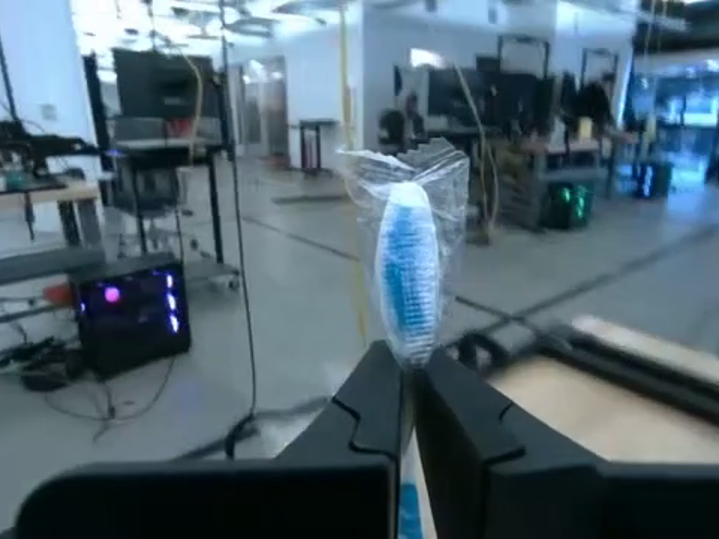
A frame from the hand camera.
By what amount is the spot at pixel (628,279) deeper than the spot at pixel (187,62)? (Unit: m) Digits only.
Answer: 0.64
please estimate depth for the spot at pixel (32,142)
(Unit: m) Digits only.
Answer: 2.28
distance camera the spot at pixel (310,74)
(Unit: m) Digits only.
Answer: 5.89
